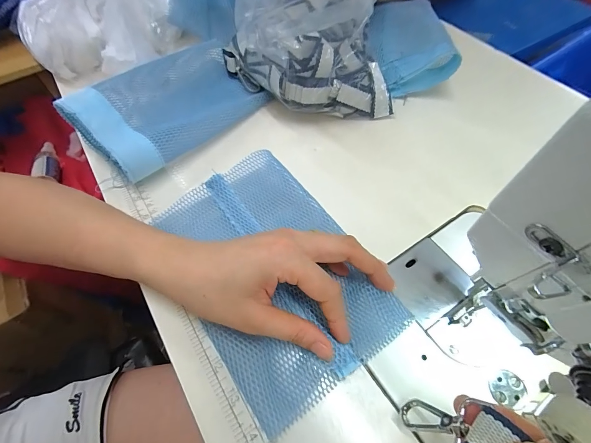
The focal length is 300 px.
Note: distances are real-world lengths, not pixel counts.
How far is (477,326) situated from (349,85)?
25.9 centimetres

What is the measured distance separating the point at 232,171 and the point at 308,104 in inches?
4.58

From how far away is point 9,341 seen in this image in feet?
1.577

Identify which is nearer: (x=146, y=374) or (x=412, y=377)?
(x=412, y=377)

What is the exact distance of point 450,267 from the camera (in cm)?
25.7

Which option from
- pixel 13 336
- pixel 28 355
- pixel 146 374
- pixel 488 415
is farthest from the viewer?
pixel 28 355

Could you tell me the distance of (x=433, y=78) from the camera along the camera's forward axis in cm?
35.2

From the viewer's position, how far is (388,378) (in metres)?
0.218

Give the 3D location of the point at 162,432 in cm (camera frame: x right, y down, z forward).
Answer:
(-14.4, 22.7, 31.6)

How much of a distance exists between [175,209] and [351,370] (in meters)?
0.205

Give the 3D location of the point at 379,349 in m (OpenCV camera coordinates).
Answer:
(0.063, 0.097, 0.226)

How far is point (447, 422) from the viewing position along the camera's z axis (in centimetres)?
17.0

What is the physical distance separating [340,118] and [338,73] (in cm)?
4.8

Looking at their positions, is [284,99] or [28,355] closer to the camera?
[284,99]

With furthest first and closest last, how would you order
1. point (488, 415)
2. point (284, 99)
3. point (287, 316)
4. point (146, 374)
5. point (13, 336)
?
point (13, 336), point (146, 374), point (284, 99), point (287, 316), point (488, 415)

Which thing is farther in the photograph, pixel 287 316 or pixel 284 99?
pixel 284 99

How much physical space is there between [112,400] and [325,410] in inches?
10.48

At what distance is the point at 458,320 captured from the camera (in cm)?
23.5

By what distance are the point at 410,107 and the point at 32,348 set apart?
0.731 m

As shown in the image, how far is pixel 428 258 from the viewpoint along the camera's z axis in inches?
10.38

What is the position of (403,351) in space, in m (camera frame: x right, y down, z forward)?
(0.081, 0.098, 0.226)

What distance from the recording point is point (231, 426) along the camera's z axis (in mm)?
203

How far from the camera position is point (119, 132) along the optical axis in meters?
0.272
